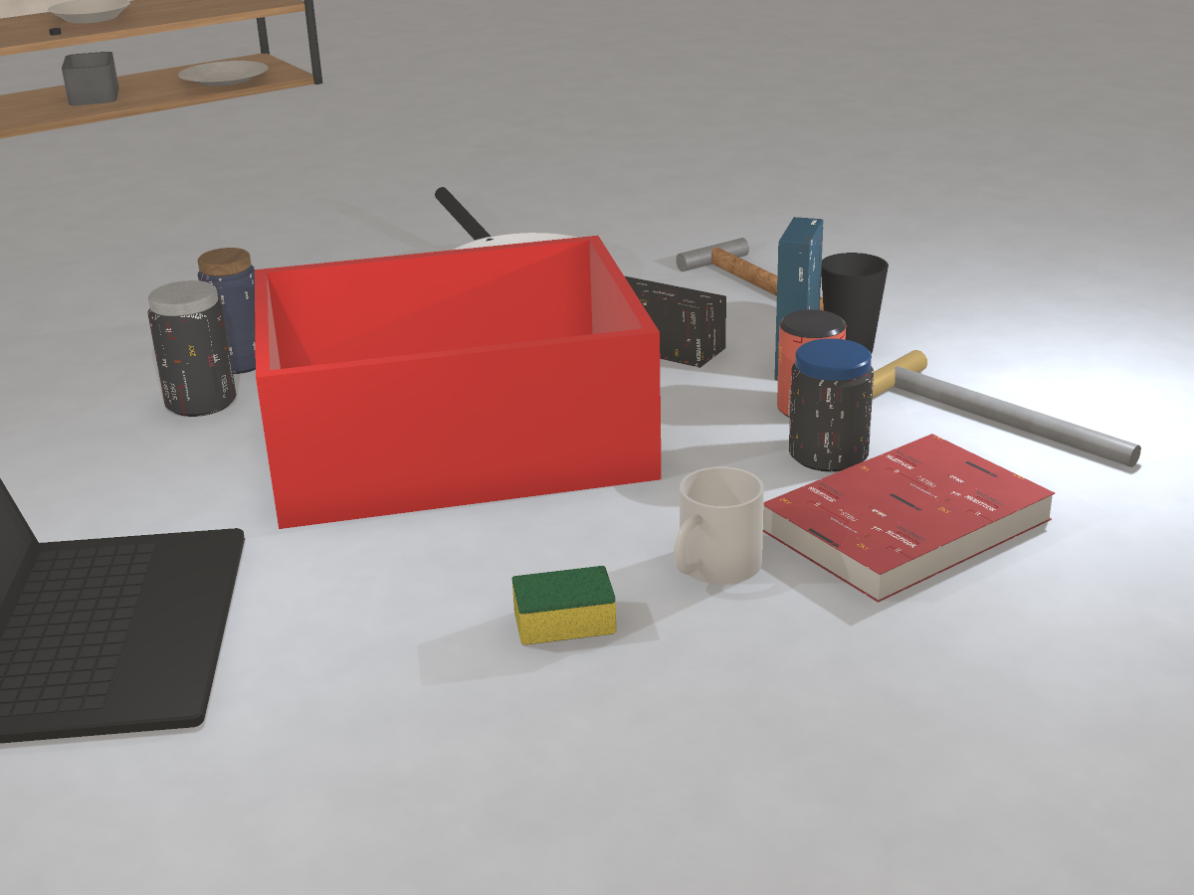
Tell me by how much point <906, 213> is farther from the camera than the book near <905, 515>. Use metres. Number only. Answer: 0.87
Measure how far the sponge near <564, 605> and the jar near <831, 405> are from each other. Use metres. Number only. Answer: 0.40
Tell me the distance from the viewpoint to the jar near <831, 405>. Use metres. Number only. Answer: 1.53
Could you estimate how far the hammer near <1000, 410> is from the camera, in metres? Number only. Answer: 1.64
